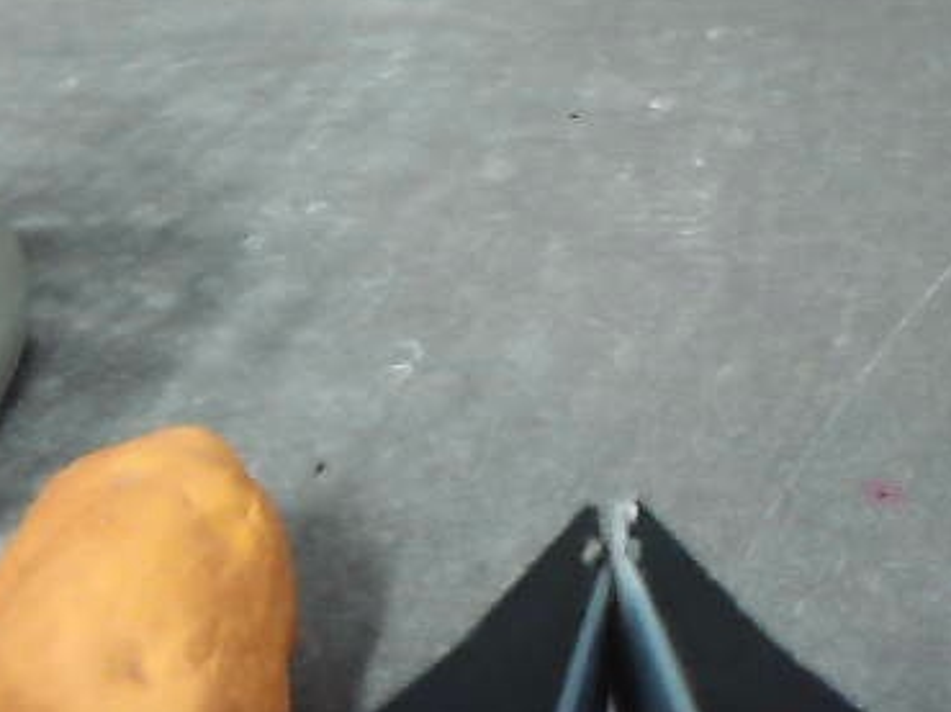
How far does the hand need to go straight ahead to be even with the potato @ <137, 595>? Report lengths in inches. Around 3 inches forward.
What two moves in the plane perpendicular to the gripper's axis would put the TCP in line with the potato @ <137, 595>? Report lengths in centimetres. It's 9 centimetres left and 6 centimetres down.
